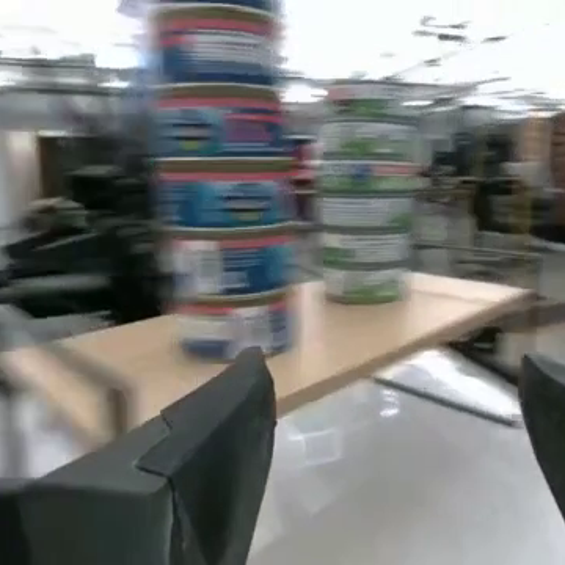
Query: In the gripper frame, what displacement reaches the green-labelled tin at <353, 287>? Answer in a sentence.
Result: The TCP reaches the green-labelled tin at <353, 287> after a tool-frame translation of 15 millimeters to the left, 104 millimeters down and 324 millimeters forward.
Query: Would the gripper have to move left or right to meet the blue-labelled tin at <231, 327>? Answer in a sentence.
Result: I'd say left.
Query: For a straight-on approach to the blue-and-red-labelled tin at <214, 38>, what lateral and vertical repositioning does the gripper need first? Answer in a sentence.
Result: You'd go 93 millimeters to the left and 87 millimeters up.
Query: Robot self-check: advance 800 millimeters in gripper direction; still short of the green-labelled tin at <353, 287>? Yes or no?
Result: no
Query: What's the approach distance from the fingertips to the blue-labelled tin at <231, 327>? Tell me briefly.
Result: Approximately 193 millimeters.
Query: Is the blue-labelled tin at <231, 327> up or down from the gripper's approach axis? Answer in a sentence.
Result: In the tool frame, the vertical direction toward the blue-labelled tin at <231, 327> is down.
